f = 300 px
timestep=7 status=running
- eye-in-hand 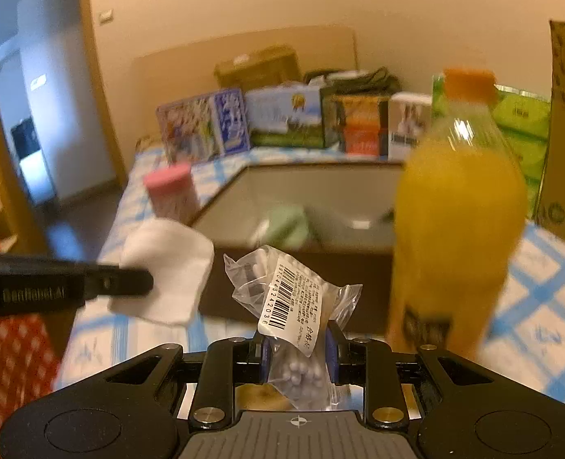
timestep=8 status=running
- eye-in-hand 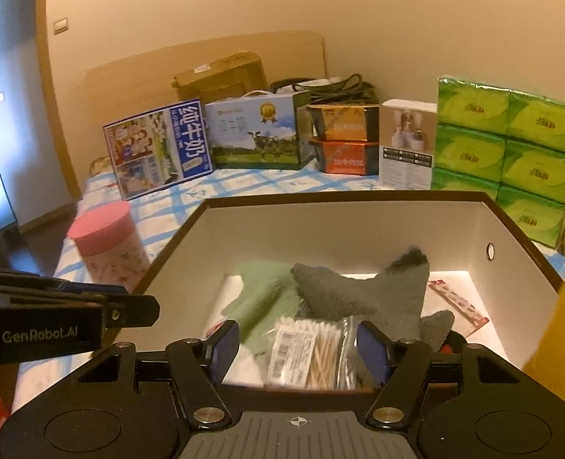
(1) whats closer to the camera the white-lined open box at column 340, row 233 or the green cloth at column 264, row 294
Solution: the green cloth
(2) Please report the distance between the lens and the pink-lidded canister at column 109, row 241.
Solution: about 30.9 centimetres
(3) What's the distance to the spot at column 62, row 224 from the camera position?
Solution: about 214.3 centimetres
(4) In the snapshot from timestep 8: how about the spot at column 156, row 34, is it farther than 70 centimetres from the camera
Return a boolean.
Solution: true
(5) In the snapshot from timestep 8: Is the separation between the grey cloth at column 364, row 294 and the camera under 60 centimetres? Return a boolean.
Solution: true
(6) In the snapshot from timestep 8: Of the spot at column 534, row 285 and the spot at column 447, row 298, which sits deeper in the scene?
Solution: the spot at column 447, row 298
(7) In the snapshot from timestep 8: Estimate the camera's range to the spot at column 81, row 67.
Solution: about 116.0 centimetres
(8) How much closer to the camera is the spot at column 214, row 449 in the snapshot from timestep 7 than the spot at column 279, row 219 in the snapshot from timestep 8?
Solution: 31.6 centimetres
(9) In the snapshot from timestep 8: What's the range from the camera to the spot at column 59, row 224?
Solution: about 217.3 centimetres
